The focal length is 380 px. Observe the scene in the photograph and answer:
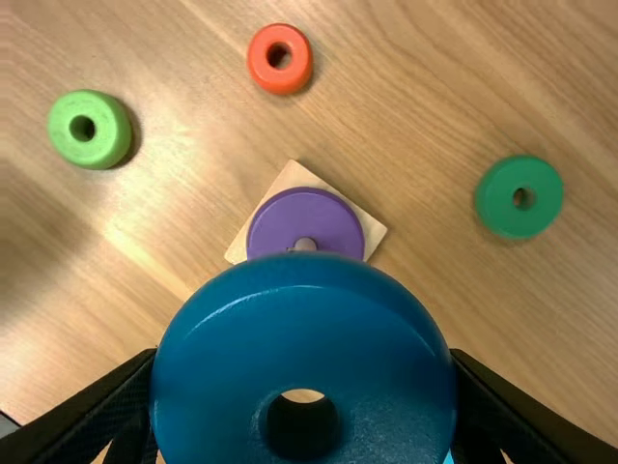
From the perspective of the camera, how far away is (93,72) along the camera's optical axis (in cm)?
26.1

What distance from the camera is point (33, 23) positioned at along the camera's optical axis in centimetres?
25.6

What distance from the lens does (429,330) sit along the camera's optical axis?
0.075 m

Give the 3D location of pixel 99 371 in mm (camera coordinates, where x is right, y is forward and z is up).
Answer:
(-163, 299, -111)

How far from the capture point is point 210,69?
10.22 inches

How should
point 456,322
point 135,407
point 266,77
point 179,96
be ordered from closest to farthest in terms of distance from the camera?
point 135,407 → point 266,77 → point 179,96 → point 456,322

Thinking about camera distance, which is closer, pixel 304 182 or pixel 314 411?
pixel 314 411

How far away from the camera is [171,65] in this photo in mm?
259

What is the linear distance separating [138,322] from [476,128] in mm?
292

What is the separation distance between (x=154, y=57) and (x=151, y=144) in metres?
0.060

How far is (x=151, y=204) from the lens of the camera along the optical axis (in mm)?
276

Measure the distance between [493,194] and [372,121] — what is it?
0.098 m

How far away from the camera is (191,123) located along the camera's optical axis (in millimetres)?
266

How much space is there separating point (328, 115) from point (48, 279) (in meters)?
0.246

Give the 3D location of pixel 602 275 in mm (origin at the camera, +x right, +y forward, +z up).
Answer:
(228, 282, -32)

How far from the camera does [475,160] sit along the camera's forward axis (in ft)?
0.881

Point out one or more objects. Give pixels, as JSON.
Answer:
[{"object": "dark blue ring", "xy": [299, 333]}]

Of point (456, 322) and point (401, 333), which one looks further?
point (456, 322)
